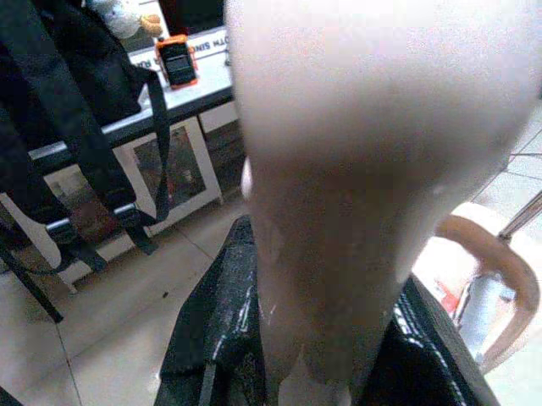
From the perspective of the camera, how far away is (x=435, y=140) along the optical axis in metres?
0.042

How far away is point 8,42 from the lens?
34.2 centimetres

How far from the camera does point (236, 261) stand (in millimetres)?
67

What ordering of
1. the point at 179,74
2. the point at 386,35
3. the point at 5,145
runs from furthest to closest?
the point at 179,74 → the point at 5,145 → the point at 386,35

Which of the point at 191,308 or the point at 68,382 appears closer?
the point at 191,308

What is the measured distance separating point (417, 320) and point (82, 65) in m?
0.551

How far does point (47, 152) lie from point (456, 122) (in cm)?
54.5

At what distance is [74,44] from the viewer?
0.459 m

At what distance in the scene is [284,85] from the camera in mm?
42

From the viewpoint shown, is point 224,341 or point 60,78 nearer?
point 224,341

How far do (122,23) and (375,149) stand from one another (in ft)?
1.996

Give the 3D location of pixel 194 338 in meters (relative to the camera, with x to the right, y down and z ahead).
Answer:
(-0.013, 0.023, 0.057)

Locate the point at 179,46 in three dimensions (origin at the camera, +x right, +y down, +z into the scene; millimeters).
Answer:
(-174, -290, 636)

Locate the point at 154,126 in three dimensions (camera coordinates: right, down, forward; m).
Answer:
(-0.192, -0.123, 0.552)

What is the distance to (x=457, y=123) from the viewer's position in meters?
0.042

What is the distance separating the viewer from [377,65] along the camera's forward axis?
3.9cm

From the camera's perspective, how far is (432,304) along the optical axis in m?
0.063

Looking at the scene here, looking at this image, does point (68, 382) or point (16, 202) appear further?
point (68, 382)

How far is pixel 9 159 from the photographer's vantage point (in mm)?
378

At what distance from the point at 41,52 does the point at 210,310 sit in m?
0.421

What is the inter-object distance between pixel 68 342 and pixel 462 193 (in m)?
1.223

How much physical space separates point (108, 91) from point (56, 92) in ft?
0.471

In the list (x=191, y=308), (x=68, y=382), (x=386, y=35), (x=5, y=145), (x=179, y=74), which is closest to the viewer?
(x=386, y=35)
